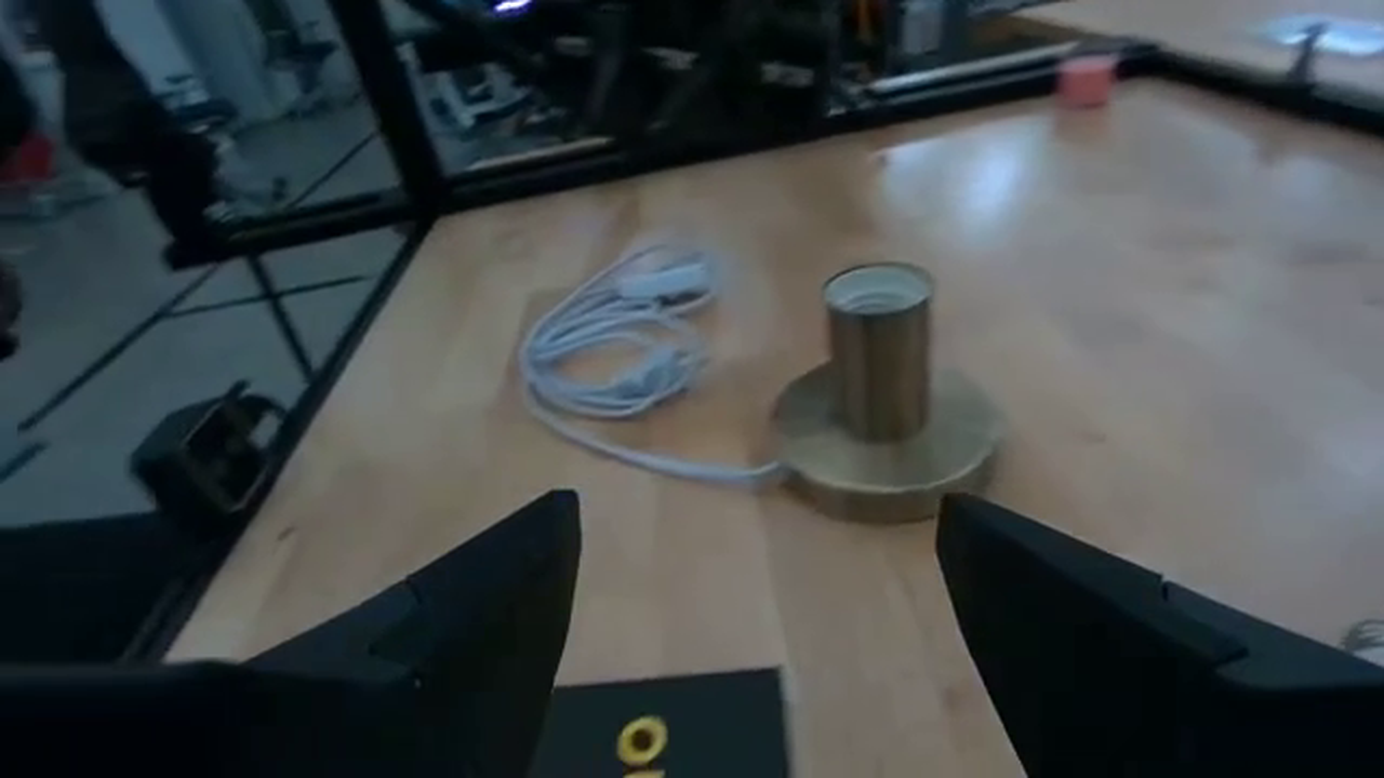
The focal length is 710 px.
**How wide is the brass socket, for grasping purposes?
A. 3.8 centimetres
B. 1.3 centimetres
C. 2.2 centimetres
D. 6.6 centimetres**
A.

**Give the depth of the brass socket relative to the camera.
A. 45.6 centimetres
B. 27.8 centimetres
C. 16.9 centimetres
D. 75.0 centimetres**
B.

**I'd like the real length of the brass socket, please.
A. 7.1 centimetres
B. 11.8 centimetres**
A.

